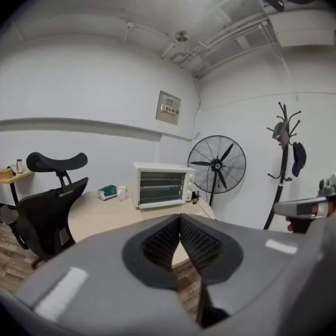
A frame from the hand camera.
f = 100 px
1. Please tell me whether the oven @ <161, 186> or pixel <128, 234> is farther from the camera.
oven @ <161, 186>
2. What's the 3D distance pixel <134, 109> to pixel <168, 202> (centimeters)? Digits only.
138.9
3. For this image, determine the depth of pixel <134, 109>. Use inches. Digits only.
52.4
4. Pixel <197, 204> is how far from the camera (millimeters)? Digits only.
728
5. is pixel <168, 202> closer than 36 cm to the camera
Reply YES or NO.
NO
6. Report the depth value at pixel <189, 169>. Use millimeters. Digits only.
703
